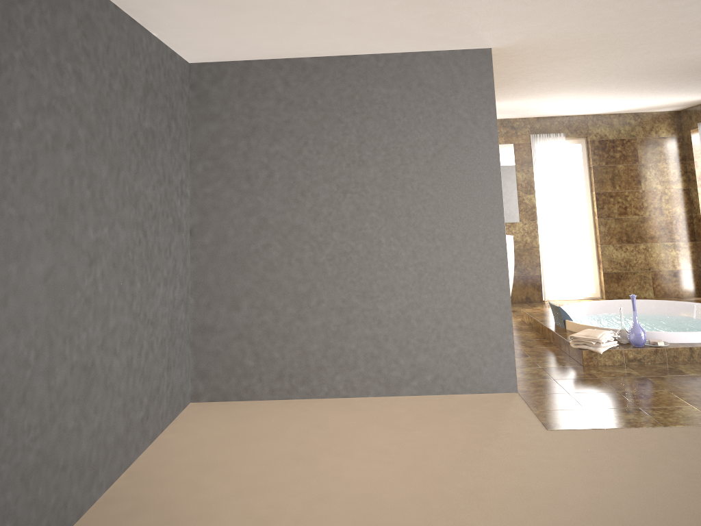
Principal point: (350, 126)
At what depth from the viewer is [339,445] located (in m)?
3.36

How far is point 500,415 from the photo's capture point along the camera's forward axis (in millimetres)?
3732

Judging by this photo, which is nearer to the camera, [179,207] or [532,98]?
[179,207]

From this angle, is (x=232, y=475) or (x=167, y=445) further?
(x=167, y=445)

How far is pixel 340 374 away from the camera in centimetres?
423

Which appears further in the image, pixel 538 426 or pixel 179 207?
pixel 179 207

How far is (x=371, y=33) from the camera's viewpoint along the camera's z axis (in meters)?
4.03

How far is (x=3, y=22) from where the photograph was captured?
226 centimetres

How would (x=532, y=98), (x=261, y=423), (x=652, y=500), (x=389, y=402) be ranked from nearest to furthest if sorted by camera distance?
(x=652, y=500)
(x=261, y=423)
(x=389, y=402)
(x=532, y=98)

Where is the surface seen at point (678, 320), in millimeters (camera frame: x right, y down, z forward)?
(3312, 1961, 5982)

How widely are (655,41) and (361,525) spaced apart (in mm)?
3846

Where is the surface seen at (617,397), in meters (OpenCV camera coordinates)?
(1.80, 1.82, 3.97)

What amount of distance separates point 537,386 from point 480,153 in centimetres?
173

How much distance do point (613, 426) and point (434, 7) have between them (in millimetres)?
2683

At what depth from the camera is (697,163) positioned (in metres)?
7.88

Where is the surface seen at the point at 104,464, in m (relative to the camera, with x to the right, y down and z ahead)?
(-1.21, 1.65, 2.91)

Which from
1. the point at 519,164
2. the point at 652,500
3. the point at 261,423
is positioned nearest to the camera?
the point at 652,500

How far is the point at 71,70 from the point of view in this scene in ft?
9.05

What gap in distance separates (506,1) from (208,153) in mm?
2423

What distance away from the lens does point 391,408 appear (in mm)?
3946

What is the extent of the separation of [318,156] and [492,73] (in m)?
1.46

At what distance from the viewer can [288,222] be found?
14.4 ft

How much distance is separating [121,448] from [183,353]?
1.04 meters
